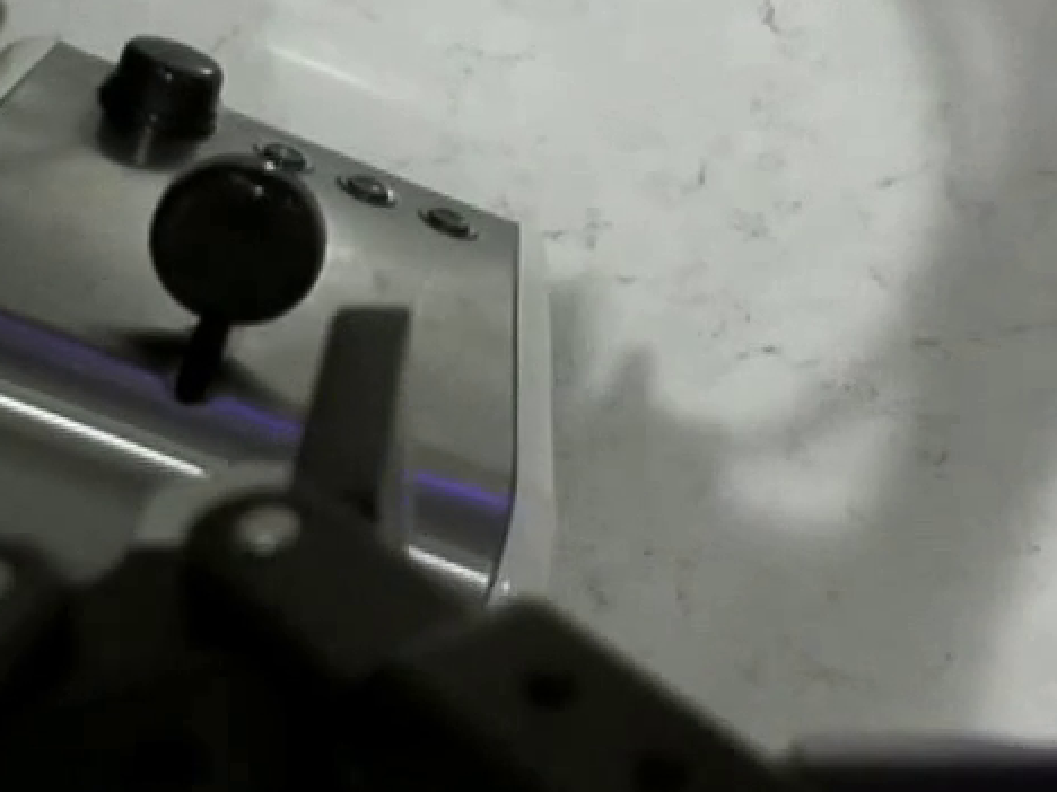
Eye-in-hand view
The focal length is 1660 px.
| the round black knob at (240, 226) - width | 1.3 inches. |
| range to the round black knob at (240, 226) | 11.9 inches. |
